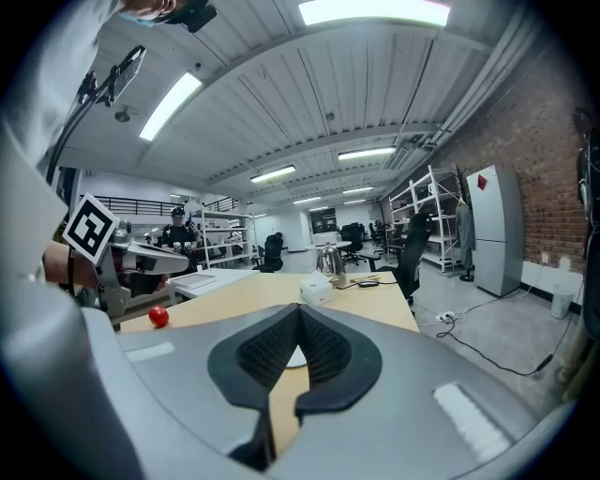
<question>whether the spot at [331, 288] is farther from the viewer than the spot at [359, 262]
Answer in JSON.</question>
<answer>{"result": false}</answer>
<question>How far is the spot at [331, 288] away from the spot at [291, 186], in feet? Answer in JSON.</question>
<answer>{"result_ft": 15.2}</answer>
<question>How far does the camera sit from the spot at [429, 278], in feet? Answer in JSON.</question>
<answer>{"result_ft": 6.2}</answer>
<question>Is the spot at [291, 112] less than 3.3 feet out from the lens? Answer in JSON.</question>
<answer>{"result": false}</answer>
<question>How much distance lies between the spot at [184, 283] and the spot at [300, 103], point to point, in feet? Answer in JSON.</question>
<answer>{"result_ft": 8.3}</answer>
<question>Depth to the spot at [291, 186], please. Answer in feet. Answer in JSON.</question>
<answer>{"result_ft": 15.5}</answer>
